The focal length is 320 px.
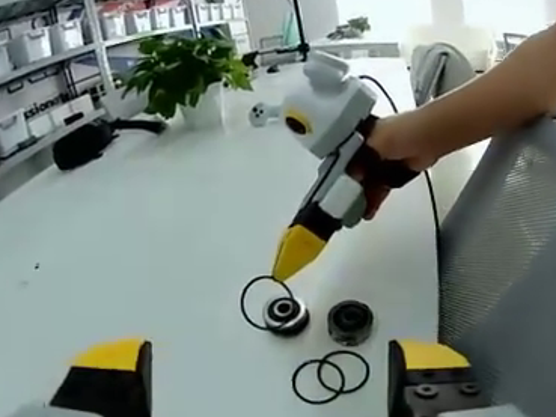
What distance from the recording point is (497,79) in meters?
0.236

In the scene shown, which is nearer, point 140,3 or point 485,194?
point 485,194

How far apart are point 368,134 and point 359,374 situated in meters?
0.205

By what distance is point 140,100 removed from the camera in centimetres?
120.8

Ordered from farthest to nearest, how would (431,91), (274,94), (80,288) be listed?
(274,94)
(431,91)
(80,288)

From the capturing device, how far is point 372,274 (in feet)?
1.095

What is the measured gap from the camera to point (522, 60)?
0.720ft

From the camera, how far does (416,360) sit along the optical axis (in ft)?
0.294

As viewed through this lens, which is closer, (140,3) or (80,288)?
(80,288)

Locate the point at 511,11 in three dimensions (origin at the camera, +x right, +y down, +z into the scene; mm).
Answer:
(4035, -3365, 3551)

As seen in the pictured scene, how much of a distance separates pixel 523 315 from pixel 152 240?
18.92 inches

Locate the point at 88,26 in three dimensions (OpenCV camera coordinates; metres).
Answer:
(-1.597, -1.509, 1.987)

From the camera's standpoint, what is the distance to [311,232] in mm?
239

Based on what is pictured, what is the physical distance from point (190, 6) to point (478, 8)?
4643 millimetres

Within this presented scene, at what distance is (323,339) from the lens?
0.906 ft

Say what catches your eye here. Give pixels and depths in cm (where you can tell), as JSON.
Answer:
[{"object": "rings", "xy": [329, 375]}, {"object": "wheels", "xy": [287, 315], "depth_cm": 28.4}]

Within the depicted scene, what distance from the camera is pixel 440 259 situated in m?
0.360

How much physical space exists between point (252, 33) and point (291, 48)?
400.1cm
